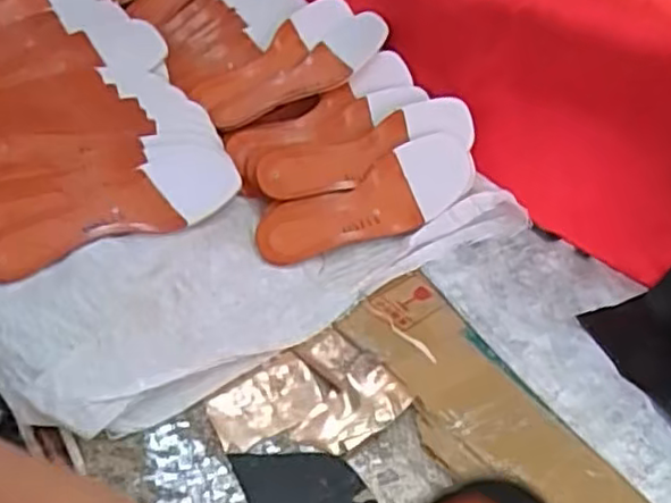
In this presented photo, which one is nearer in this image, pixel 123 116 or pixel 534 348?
pixel 534 348

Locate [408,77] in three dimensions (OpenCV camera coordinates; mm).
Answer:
(81, -192, 811)

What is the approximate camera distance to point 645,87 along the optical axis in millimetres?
678

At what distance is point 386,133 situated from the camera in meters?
0.770

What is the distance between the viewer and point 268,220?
0.721m

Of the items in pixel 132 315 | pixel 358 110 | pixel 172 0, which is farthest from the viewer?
pixel 172 0

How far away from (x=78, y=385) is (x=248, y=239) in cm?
22.2

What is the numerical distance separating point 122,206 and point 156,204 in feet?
0.101

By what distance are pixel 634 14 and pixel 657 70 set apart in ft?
0.184

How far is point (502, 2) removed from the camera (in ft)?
2.354

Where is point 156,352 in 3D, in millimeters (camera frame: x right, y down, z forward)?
(-139, 78, 594)

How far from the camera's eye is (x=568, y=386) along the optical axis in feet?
2.025

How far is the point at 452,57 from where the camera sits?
0.786 metres

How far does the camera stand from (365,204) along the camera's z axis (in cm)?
73.6

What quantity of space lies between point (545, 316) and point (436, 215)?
0.147 m

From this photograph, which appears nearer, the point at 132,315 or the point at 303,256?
the point at 132,315

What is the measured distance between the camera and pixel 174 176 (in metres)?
0.727

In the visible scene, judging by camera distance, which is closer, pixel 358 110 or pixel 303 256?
pixel 303 256

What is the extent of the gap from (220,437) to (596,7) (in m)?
0.503

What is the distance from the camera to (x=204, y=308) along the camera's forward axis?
651 millimetres

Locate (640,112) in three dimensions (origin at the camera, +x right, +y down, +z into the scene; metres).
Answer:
(0.294, -0.133, 0.699)

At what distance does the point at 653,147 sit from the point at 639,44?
0.104 m

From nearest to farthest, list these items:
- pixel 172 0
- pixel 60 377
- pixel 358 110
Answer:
1. pixel 60 377
2. pixel 358 110
3. pixel 172 0
